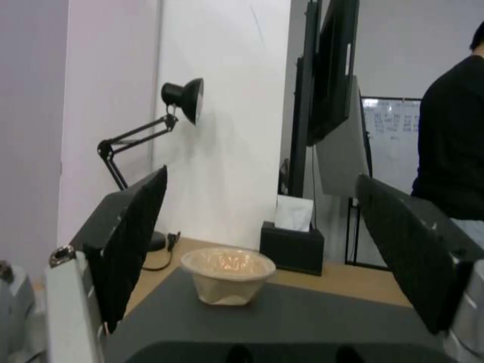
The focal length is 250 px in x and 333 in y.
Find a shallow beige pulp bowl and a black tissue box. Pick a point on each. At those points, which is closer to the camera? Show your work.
Shallow beige pulp bowl: pixel (236, 281), depth ≈ 49.6 cm
Black tissue box: pixel (296, 251), depth ≈ 77.0 cm
Comparison: 49.6 < 77.0
Closer: shallow beige pulp bowl
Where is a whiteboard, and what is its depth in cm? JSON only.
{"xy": [392, 119], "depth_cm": 264.4}
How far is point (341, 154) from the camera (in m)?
1.923
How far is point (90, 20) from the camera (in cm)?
101.7
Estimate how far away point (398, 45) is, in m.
2.790
